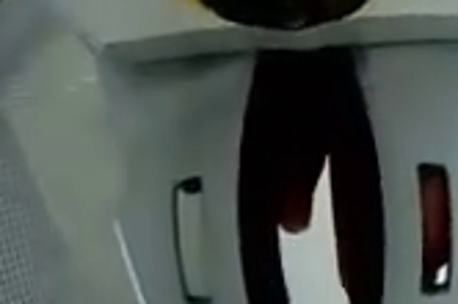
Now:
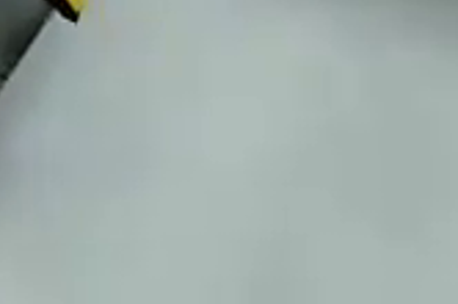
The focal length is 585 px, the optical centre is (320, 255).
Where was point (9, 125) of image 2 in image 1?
hidden
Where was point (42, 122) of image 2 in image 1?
hidden
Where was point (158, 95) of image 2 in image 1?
hidden
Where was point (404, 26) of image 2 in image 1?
out of view
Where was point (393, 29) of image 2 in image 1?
out of view
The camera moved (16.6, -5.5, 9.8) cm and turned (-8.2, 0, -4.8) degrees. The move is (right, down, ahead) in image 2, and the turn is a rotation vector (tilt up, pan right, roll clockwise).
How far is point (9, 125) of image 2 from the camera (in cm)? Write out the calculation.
Match in image 1: hidden, so can't triangulate
Depth by eye ≈ 27.3 cm
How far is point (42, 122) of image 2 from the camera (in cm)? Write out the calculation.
Match in image 1: hidden, so can't triangulate
Depth by eye ≈ 27.4 cm
